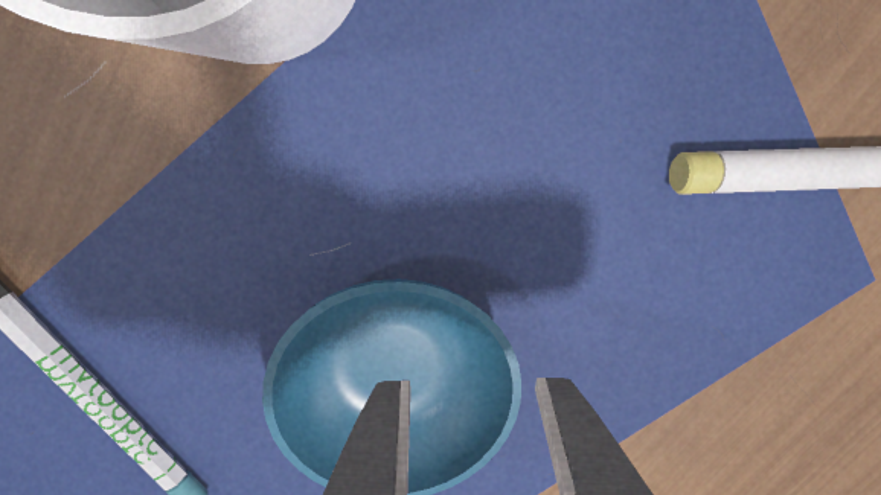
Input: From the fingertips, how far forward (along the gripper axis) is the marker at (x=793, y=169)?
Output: ~62 mm
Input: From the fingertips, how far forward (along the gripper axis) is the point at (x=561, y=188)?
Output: ~68 mm
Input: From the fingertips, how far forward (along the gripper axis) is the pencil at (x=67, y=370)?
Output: ~31 mm
